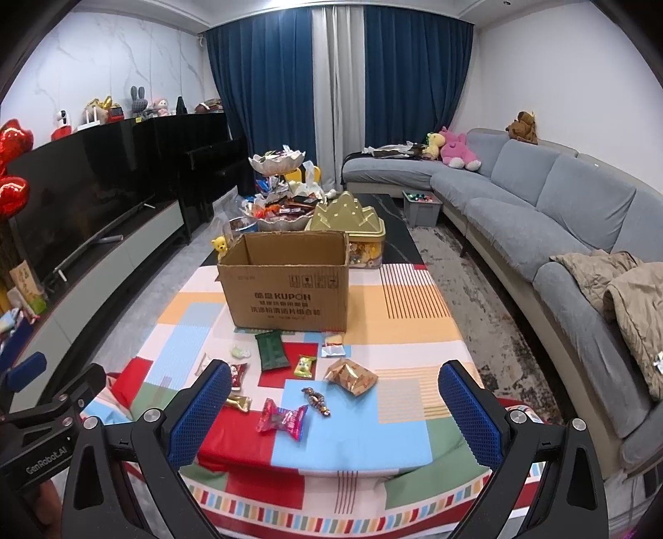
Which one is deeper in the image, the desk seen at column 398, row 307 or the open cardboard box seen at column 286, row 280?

desk

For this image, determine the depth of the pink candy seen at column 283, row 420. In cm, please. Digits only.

32.4

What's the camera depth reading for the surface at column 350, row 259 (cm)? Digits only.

68.1

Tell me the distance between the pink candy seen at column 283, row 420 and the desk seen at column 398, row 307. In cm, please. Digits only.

35.1

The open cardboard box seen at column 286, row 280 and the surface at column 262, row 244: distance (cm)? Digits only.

17.2

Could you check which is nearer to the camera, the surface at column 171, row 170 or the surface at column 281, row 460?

surface at column 281, row 460

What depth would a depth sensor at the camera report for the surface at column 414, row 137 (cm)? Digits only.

247.5

